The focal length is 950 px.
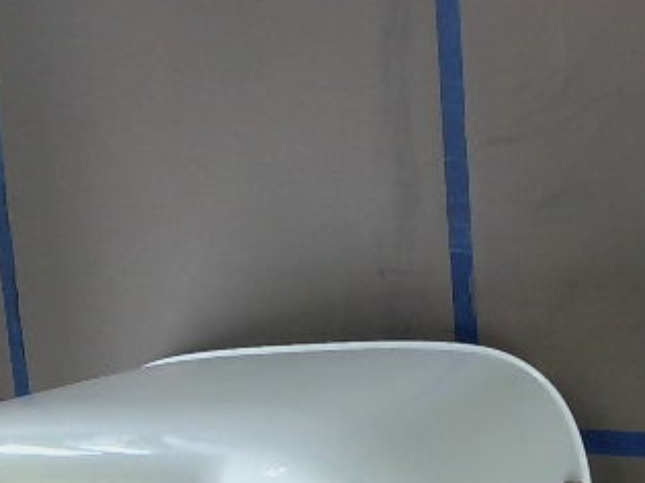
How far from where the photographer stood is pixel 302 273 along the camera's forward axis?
412 millimetres

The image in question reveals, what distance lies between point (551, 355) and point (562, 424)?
0.119 feet

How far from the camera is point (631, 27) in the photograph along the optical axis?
0.33 metres

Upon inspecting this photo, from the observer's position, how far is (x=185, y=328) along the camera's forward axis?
0.45 metres

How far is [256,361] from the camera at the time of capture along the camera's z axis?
374 millimetres

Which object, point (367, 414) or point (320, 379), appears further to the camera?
point (320, 379)

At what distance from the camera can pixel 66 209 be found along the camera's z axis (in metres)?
0.47

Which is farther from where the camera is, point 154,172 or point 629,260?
point 154,172

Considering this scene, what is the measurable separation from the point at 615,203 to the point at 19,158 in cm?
28.9

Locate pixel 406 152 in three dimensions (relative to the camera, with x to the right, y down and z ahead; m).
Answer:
(0.034, -0.036, 0.382)

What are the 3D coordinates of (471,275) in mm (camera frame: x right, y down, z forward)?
(59, 13, 374)

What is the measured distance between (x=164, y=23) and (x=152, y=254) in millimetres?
103

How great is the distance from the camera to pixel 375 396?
11.03 inches

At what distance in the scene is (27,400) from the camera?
0.33 metres

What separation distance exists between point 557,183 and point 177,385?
0.16 m

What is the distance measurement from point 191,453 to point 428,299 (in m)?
0.16

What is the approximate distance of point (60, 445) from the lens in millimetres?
275

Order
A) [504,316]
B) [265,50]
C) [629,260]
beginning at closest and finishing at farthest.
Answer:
[629,260]
[504,316]
[265,50]

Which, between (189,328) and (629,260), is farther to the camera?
(189,328)

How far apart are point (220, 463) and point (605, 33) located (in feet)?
0.68

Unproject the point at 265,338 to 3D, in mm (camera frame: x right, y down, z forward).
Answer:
(-25, 43, 425)

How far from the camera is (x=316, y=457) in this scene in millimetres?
236

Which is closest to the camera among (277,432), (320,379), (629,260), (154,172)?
(277,432)
